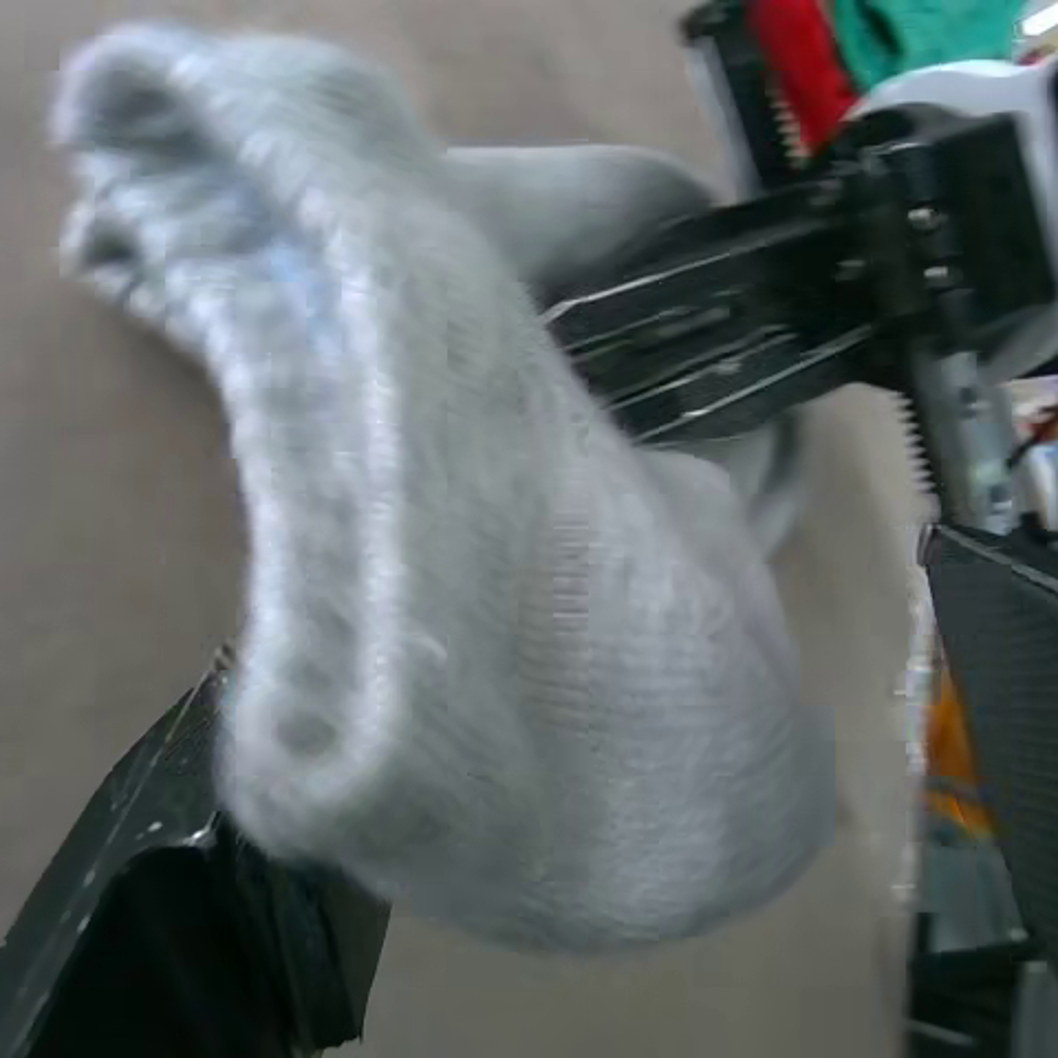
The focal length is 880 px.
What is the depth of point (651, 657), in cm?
8.1
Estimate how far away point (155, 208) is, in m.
0.082
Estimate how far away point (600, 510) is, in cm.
7.1
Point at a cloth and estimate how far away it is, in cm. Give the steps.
Location: (547, 710)
Edge pixels: (345, 53), (556, 949)
Span in the image = √((556 - 345)² + (949 - 53)²) = 921 px
True span ≈ 8.0 cm
Distance from the camera = focal length · true span / span in the image = 880 · 8.0 / 921 = 7.6 cm
